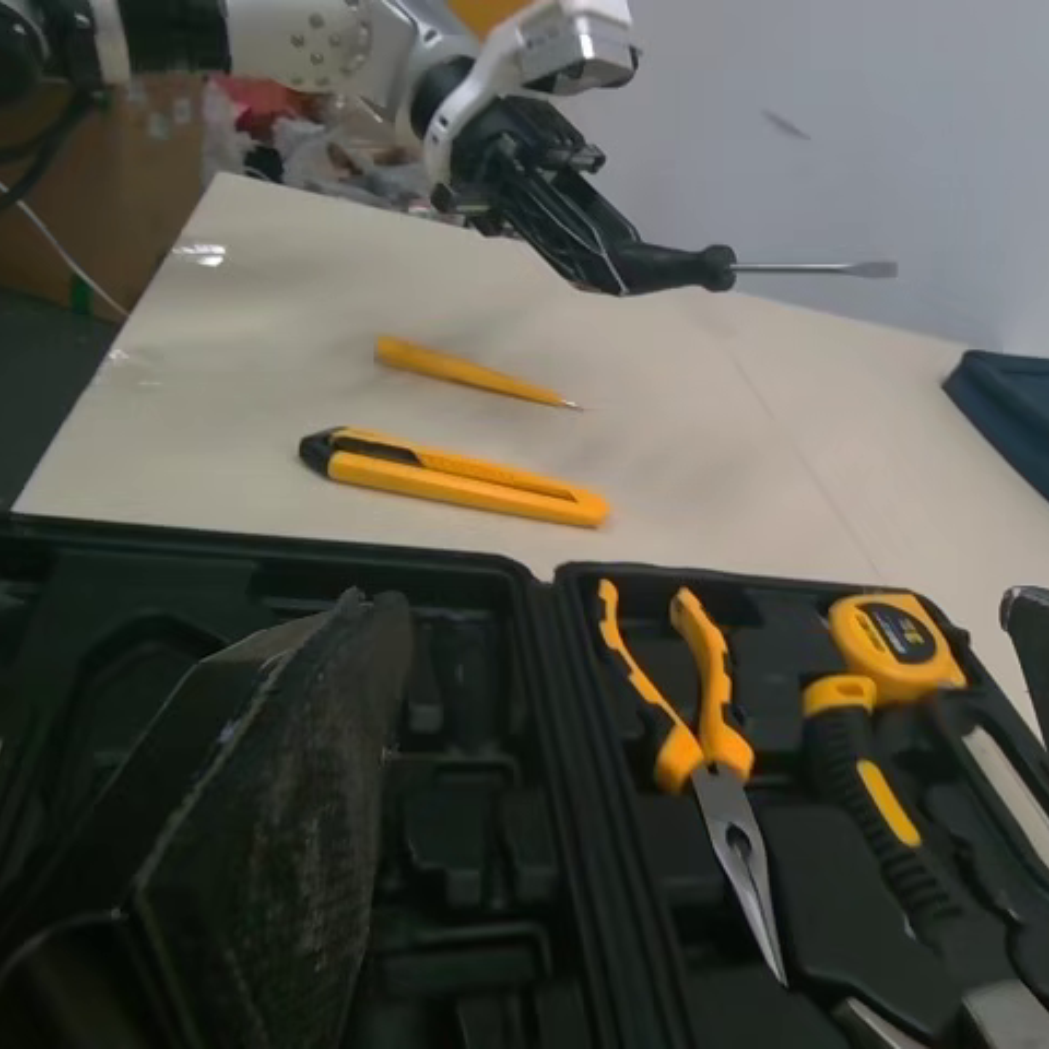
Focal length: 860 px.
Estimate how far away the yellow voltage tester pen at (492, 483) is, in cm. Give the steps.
Physical size: about 14.5 cm
Edge pixels: (299, 445), (606, 506)
Apparent size = sqrt((606 - 299)^2 + (506 - 445)^2) = 313 px
Depth = focal length * physical size / apparent size = 860 * 14.5 / 313 = 39.8 cm
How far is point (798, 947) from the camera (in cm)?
23.5
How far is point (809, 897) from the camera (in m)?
0.249
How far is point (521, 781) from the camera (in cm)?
26.3
